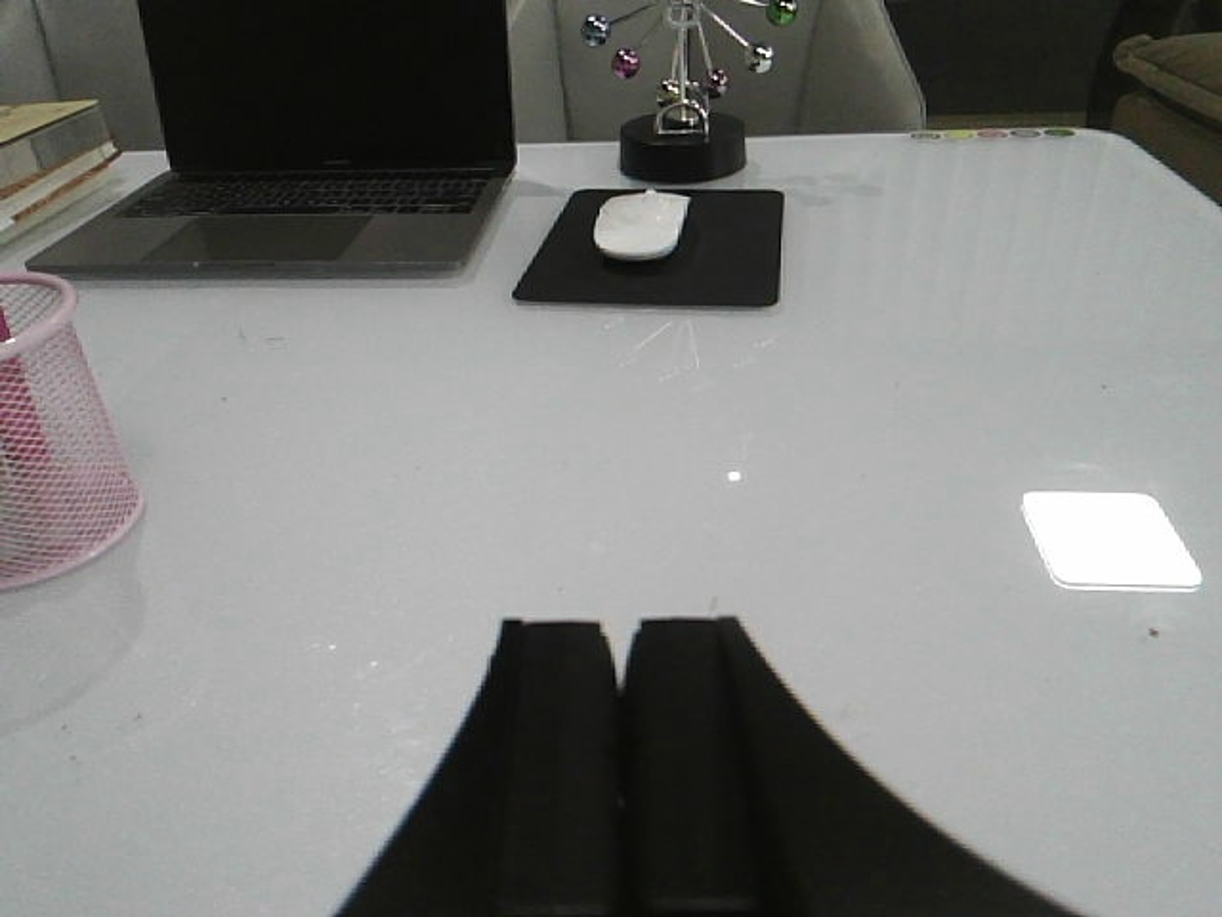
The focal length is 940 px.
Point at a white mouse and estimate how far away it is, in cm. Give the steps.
Location: (642, 226)
Edges: (597, 217), (681, 235)
Apparent size = √((681 - 597)² + (235 - 217)²) = 86 px
Actual size ≈ 6.0 cm
Distance = focal length · actual size / apparent size = 940 · 6.0 / 86 = 65.6 cm
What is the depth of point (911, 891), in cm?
6.9
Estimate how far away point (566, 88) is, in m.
1.01
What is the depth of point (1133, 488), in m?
0.40
